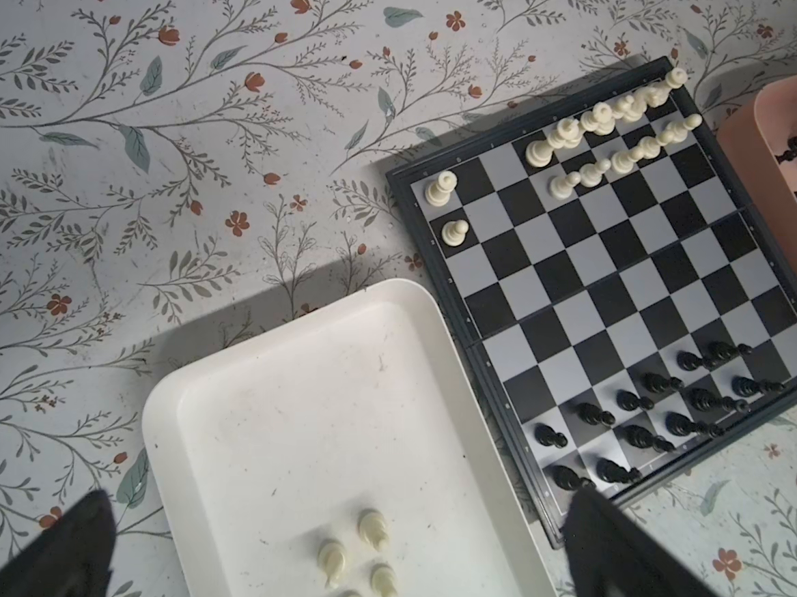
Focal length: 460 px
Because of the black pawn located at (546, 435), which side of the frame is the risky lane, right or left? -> right
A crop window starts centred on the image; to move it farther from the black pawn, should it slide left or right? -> left
